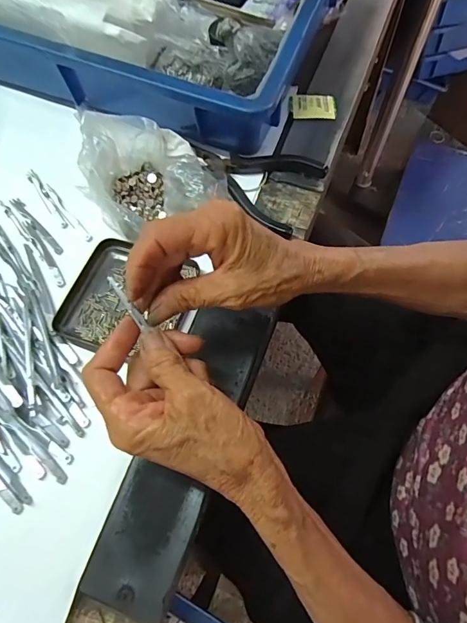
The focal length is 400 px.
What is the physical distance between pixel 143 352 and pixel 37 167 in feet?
0.939

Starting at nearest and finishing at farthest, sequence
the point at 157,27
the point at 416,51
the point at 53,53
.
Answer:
the point at 53,53
the point at 157,27
the point at 416,51

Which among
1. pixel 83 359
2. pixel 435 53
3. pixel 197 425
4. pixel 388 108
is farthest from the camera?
pixel 435 53

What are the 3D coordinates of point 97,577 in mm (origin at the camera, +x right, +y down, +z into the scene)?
(-82, 161, 242)

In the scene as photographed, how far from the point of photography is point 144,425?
0.205 metres

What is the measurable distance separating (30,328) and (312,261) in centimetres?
22.6

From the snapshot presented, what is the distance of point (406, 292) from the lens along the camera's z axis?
0.982 ft

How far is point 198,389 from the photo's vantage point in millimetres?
208

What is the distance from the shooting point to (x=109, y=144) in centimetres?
35.2

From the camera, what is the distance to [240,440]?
204mm

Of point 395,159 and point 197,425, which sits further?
point 395,159

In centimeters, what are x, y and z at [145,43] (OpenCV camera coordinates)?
(-9.0, -27.4, 41.7)

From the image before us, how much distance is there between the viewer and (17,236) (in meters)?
0.371

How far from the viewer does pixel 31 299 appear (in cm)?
33.6

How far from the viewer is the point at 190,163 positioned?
0.371m

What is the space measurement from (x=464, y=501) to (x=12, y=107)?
1.867ft

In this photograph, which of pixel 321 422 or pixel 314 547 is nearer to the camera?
pixel 314 547

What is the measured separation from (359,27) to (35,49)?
0.370 m

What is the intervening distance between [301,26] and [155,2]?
0.476ft

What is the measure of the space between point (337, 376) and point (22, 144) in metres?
0.426

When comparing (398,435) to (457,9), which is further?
(457,9)

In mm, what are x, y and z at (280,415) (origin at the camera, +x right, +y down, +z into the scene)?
(112, 248, 954)

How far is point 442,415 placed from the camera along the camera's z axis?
314 mm
